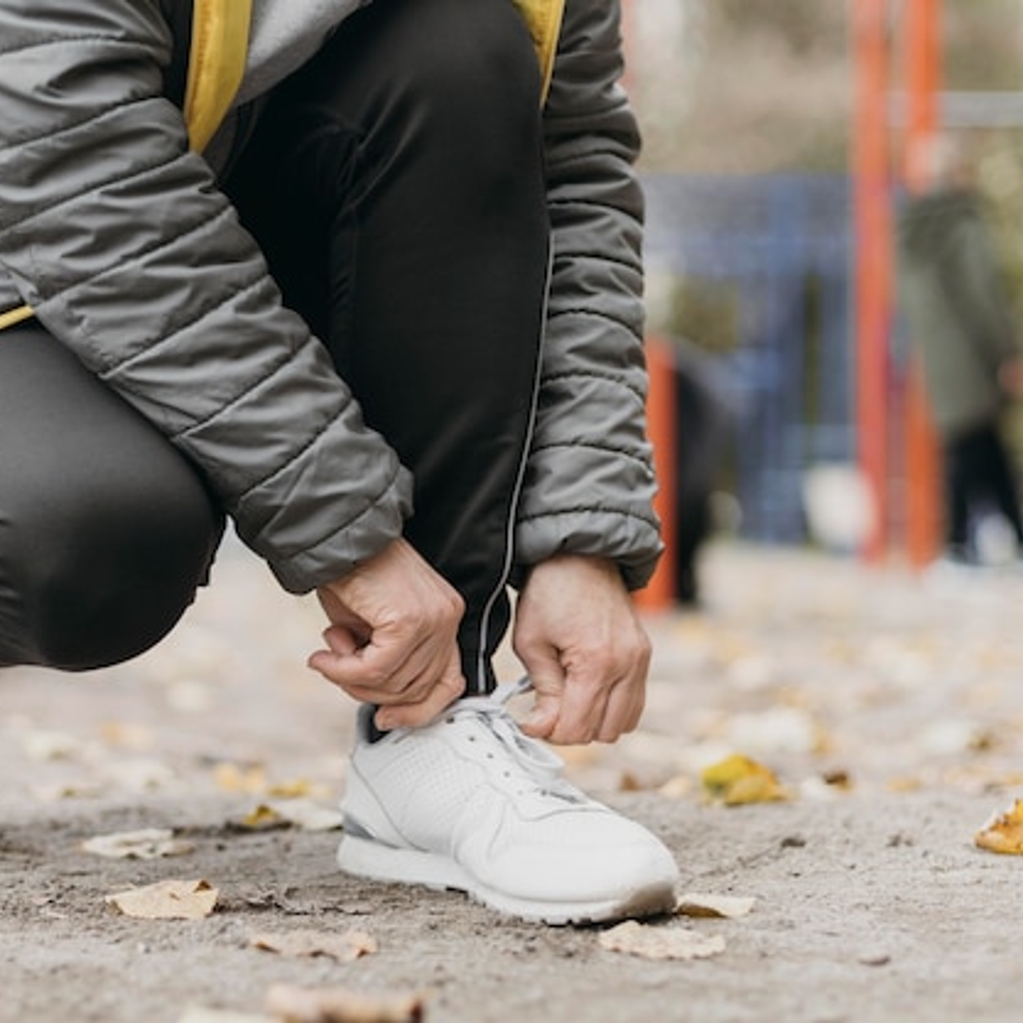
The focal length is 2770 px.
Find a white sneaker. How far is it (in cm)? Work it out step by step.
Position in the image: (496, 823)
Endpoints: (352, 766), (673, 891)
Size in pixels = sqrt((673 - 352)^2 + (891 - 766)^2) = 344 px
Actual size: about 23.8 cm
Depth = focal length * actual size / size in pixels = 2770 * 23.8 / 344 = 191.6 cm
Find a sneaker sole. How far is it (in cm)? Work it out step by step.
Position in the image: (489, 896)
Endpoints: (339, 857), (670, 911)
Size in pixels = sqrt((670 - 339)^2 + (911 - 857)^2) = 335 px
Actual size: about 23.8 cm
Depth = focal length * actual size / size in pixels = 2770 * 23.8 / 335 = 196.8 cm
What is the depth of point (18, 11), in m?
1.78
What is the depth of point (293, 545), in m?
1.81
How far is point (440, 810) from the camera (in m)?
1.94
